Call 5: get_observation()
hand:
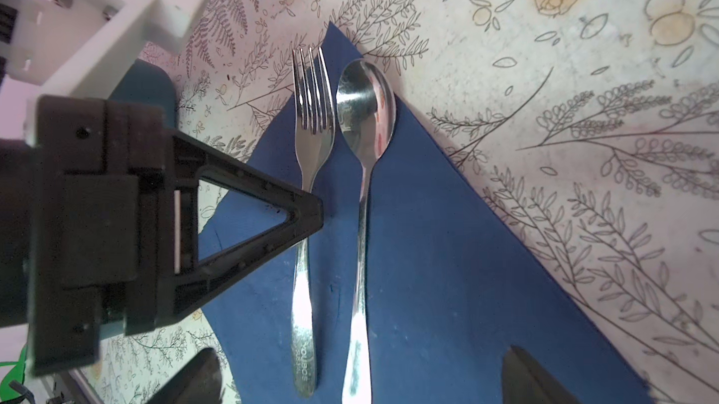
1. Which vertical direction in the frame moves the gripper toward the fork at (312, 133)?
Up.
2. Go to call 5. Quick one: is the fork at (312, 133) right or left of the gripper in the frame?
Left.
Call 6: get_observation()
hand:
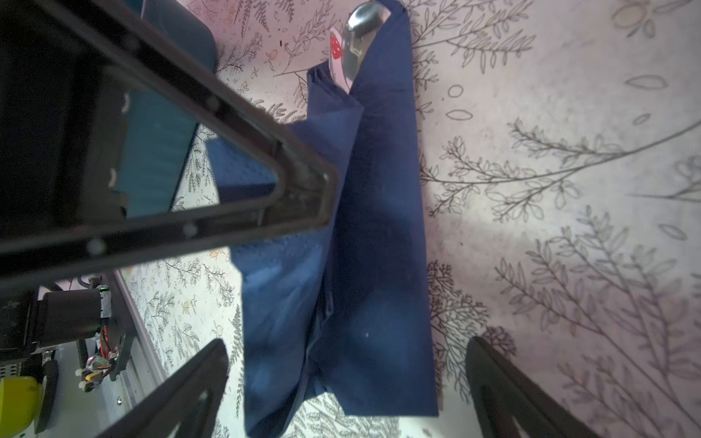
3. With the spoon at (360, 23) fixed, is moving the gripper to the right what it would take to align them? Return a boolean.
True
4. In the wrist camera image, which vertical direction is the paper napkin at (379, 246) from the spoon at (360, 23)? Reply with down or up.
Down.
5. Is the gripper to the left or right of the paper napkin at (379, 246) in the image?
Left.
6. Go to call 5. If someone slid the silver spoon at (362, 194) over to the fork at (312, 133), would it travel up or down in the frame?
Up.
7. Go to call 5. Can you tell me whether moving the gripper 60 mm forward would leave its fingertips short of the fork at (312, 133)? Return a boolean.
True
